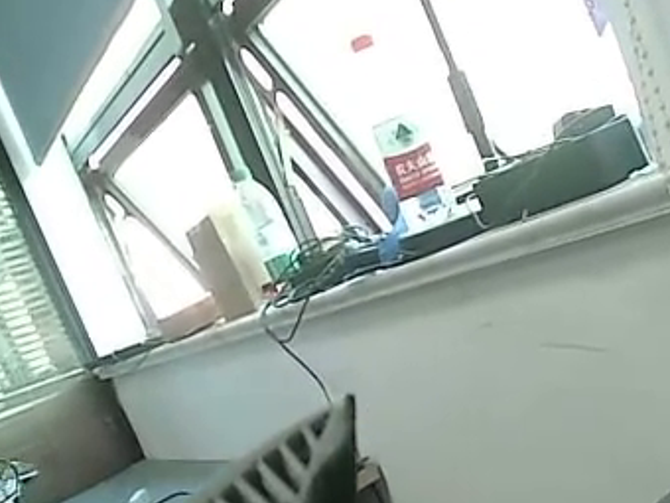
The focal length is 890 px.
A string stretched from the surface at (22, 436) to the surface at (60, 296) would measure 33.8 cm.
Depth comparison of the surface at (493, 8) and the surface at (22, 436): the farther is the surface at (22, 436).
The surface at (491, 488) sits 99.1 cm from the camera.
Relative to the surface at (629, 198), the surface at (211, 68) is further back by 75.8 cm.
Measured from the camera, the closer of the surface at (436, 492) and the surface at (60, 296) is the surface at (436, 492).
